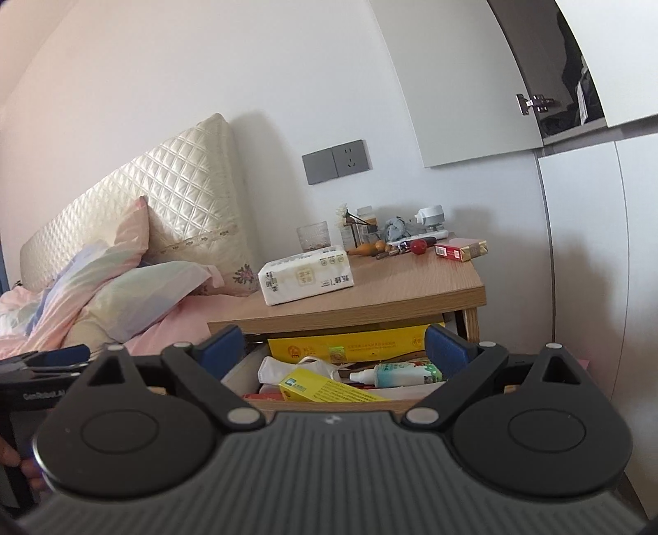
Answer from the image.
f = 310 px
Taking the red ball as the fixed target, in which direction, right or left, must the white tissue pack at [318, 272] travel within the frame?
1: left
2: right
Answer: 2
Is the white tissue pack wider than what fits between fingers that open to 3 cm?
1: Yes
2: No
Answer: 1
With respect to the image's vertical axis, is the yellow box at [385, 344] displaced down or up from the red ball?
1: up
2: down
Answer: 2
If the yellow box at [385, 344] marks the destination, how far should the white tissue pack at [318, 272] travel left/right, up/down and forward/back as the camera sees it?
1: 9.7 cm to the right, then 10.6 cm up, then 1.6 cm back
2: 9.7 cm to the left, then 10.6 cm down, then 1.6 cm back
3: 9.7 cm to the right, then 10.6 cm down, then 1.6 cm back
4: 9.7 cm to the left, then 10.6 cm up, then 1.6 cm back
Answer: 3
